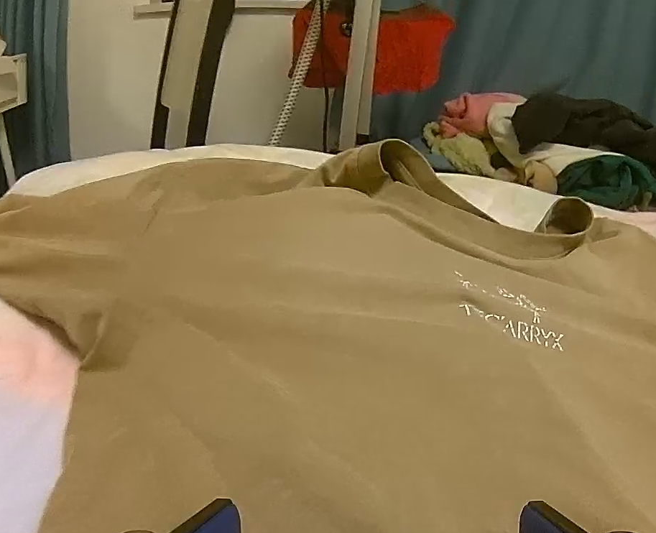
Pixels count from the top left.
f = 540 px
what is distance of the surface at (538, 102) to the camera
45.7 inches
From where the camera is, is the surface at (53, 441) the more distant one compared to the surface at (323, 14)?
no
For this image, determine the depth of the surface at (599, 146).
44.7 inches
